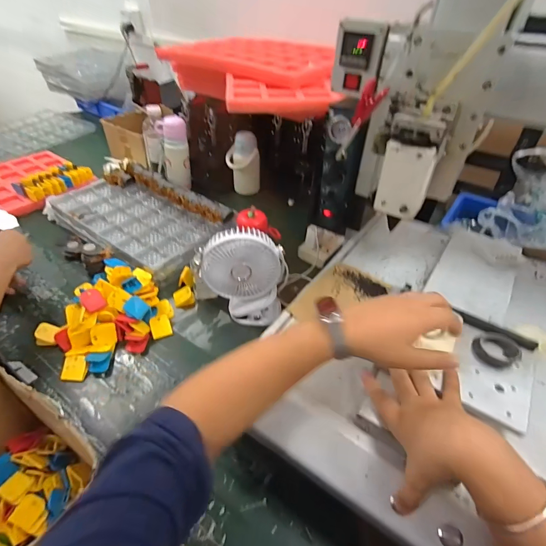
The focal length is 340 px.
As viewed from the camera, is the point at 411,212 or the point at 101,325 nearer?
the point at 411,212

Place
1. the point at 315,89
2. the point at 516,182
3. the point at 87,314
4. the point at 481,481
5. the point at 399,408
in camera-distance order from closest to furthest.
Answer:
the point at 481,481
the point at 399,408
the point at 87,314
the point at 315,89
the point at 516,182

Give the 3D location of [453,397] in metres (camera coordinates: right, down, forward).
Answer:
(0.202, 0.139, 0.377)

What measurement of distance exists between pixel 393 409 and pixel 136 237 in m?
0.721

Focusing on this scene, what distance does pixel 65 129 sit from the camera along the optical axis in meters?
1.469

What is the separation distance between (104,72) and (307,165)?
1.183 metres

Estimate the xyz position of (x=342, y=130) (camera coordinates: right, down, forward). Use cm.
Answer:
(12.3, -25.4, 61.4)

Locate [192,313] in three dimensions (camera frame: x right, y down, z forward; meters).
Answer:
(-0.178, 0.091, 0.742)

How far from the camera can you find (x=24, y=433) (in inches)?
24.06

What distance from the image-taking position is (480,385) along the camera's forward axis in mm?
403

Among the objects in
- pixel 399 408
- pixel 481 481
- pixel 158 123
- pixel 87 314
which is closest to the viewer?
pixel 481 481

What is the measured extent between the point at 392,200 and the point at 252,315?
366 millimetres

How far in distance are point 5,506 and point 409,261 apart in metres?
0.833

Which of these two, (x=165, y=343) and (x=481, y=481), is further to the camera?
(x=165, y=343)

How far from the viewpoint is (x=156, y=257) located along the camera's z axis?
80.1 cm

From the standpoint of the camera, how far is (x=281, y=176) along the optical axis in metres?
1.126

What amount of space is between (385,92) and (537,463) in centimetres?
48.9

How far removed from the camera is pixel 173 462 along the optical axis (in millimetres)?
279

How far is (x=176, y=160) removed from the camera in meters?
1.071

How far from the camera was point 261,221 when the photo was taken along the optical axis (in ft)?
2.379

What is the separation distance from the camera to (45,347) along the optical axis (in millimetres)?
639

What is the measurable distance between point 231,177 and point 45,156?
28.93 inches

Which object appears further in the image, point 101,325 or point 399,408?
point 101,325
